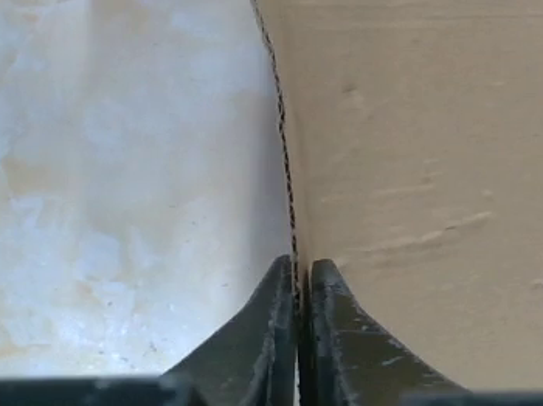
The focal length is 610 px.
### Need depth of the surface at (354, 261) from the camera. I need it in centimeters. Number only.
21.6

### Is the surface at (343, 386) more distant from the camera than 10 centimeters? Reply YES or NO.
NO

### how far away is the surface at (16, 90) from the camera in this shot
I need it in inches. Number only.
6.9

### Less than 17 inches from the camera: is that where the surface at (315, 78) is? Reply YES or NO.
YES

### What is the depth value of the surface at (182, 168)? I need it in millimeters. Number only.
193

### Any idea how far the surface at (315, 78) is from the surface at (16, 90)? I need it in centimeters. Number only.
8.9

